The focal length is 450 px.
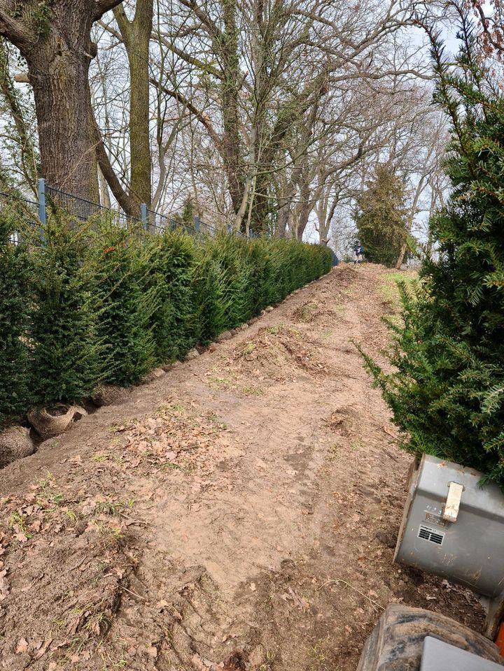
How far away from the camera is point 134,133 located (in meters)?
12.6

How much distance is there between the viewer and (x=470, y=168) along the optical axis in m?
2.07

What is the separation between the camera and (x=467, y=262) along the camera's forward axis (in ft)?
7.34

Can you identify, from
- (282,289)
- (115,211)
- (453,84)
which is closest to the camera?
(453,84)

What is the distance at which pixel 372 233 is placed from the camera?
34.3m

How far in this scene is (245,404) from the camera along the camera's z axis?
5.94 meters

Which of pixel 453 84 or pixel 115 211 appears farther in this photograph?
pixel 115 211

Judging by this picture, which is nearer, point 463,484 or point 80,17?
point 463,484

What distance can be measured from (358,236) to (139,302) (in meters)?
31.8

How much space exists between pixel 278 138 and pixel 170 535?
14349mm

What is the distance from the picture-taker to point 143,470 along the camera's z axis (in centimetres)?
385

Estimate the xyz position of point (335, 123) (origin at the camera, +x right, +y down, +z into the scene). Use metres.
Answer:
(2.61, -6.63, 13.98)

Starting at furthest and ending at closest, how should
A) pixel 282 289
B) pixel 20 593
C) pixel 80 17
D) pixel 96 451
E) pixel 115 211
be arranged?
pixel 282 289 > pixel 80 17 > pixel 115 211 > pixel 96 451 > pixel 20 593

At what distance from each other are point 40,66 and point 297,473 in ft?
26.2

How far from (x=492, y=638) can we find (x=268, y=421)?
361 cm

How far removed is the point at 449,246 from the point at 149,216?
828 cm

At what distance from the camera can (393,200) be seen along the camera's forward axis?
32.7 m

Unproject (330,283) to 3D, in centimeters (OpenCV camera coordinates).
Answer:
(373, -247, 2120)

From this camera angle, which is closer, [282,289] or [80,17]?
[80,17]

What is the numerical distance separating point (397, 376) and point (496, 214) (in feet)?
3.83

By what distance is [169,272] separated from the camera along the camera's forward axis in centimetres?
718

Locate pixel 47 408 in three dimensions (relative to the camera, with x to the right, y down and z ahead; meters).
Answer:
(-2.16, 0.77, 4.74)

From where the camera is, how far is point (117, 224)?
5.89 meters
